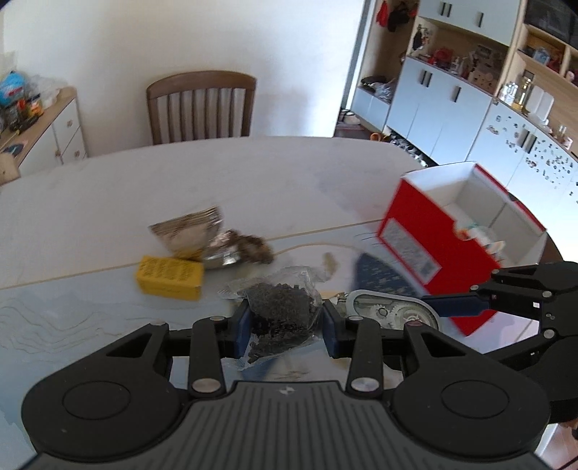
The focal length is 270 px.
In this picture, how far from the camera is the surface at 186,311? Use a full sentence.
Measured from the camera, the surface at 186,311 is 0.269 m away.
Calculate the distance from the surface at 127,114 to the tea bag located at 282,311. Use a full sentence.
The tea bag located at 282,311 lies at a distance from the surface at 127,114 of about 1.186 m.
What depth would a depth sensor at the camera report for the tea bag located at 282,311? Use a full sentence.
Seen from the camera, the tea bag located at 282,311 lies at a depth of 0.137 m.
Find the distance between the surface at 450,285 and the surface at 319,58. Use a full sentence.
As the crow flies, the surface at 450,285 to the surface at 319,58 is 1.213 m.
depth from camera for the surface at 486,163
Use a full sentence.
The distance from the camera to the surface at 486,163 is 1.582 m.
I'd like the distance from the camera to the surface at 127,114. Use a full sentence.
The camera is separated from the surface at 127,114 by 0.921 m.
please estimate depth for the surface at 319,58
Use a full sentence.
Measured from the camera, the surface at 319,58 is 1.075 m away.
